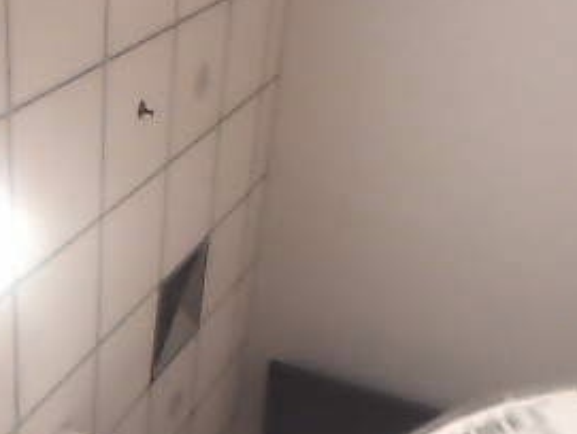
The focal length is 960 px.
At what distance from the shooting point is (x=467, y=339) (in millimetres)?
3393

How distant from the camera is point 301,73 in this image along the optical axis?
10.124 ft

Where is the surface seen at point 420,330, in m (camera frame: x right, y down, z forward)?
(0.469, 0.403, 3.396)

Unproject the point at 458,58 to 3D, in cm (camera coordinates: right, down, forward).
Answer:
(52.0, -47.9, 302.3)

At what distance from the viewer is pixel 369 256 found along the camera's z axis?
10.844 ft

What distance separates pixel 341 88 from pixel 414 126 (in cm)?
26.1

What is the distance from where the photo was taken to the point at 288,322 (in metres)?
3.42

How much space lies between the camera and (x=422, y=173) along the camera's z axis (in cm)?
317.4

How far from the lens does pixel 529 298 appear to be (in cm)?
331.3

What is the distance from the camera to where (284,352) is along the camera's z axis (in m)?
3.48

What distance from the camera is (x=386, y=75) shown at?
306.4 centimetres

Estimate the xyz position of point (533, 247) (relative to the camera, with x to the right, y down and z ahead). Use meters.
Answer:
(0.820, 0.104, 3.237)

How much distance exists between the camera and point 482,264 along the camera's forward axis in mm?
3278
